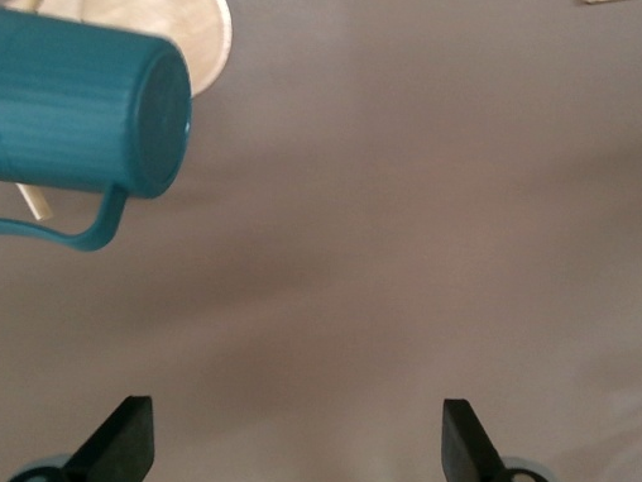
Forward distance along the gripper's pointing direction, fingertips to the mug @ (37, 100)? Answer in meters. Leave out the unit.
0.040
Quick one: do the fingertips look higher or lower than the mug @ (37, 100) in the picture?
lower
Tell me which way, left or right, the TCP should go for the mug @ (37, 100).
left
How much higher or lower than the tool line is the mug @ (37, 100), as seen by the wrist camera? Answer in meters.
up: 0.107
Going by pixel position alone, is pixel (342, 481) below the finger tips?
yes
